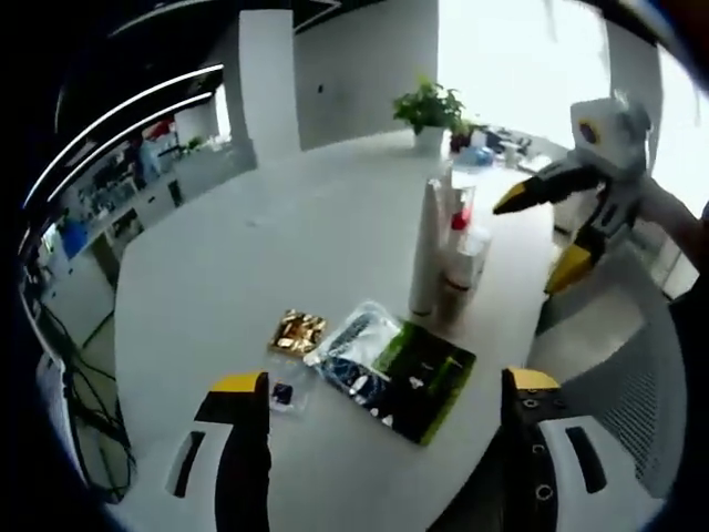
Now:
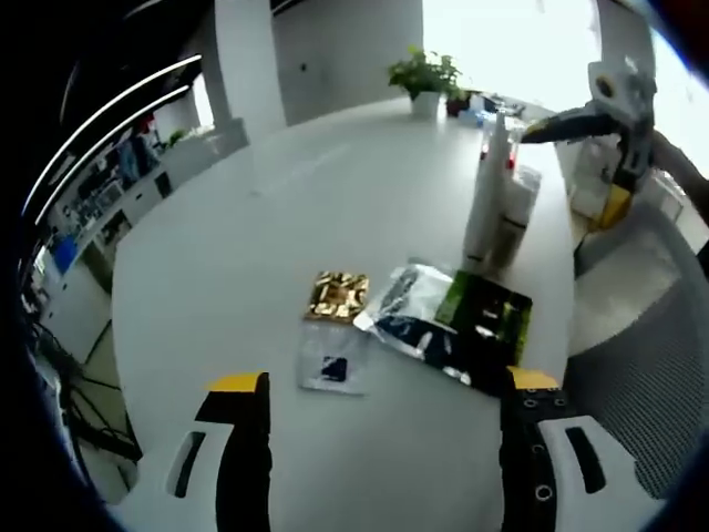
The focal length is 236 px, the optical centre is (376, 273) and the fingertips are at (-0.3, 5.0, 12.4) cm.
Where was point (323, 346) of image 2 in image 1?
[278, 375]
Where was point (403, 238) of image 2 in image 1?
[366, 285]
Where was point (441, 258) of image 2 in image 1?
[395, 308]
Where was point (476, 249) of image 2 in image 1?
[418, 306]
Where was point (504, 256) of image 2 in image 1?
[450, 313]
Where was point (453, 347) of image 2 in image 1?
[384, 392]
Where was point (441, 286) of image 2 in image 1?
[386, 335]
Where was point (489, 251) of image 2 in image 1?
[434, 307]
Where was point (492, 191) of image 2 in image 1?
[427, 255]
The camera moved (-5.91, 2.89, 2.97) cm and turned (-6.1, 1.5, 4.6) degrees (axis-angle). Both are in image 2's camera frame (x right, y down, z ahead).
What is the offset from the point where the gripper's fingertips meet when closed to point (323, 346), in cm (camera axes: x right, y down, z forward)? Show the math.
Match in image 1: (278, 375)
Lens distortion: too large to triangulate
Depth ~ 21.0 cm
Right of the camera ~ -4.9 cm
Down from the camera ~ 6.9 cm
From the fingertips = (right, down, depth) - fingertips = (-4.9, 6.9, 21.0) - (-0.3, 5.0, 12.4) = (-4.6, 1.9, 8.6) cm
Would the fingertips close on that exact spot? no
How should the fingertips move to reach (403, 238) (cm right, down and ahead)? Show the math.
Match in image 1: (366, 285)
Lens distortion: small
Without the rotation = (366, 285) rotated by (6.1, -1.5, -4.6) degrees = (360, 261)
Shift in x = 360 - 403 = -43 px
Pixels from centre = 360 - 376 = -16 px
Depth = (focal length * move right - pixels from centre * move ahead) / shift = (236 * (-5.91) - (-16) * 2.97) / (-43) = (-1394.76 - (-47.52)) / (-43) = -1347.24 / (-43) = 31.3 cm
Right of the camera = (x - centre x) * depth / focal length = (403 - 376) * 31.3 / 236 = 3.6 cm
Down from the camera = (y - centre y) * depth / focal length = (238 - 273) * 31.3 / 236 = -4.6 cm
From the fingertips = (right, down, depth) - fingertips = (3.6, -4.6, 31.3) - (-0.3, 5.0, 12.4) = (3.9, -9.6, 18.9) cm
Would the fingertips close on that exact spot? no
